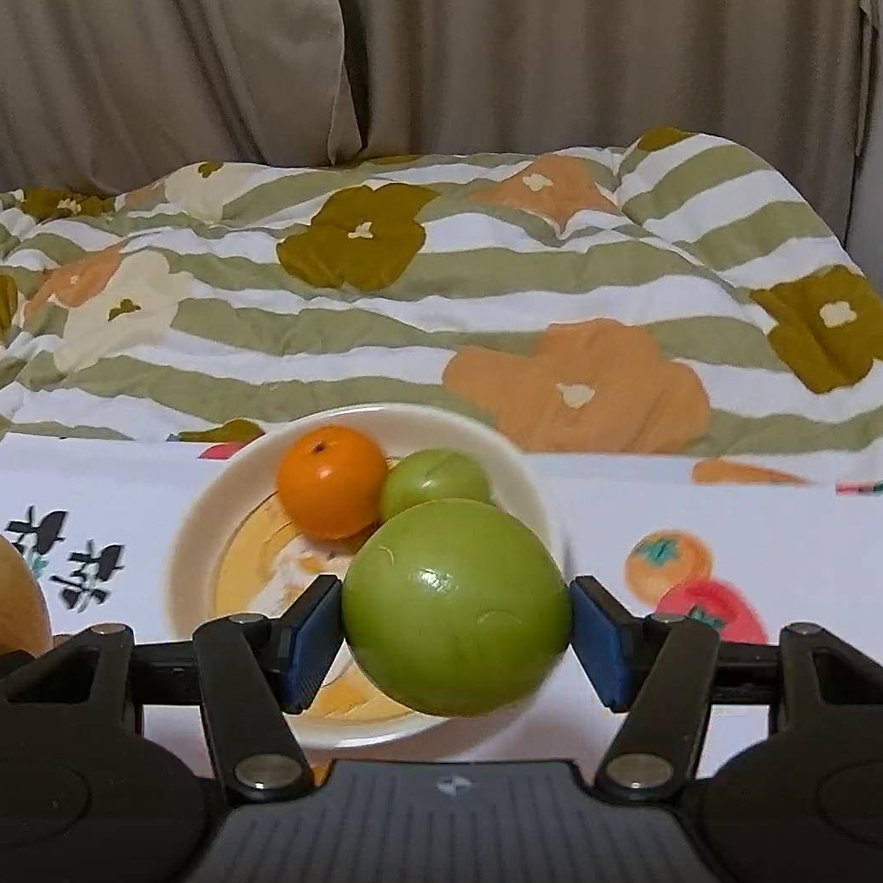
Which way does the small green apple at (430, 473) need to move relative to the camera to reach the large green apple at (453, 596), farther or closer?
Closer
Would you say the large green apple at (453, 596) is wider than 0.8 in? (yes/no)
Yes
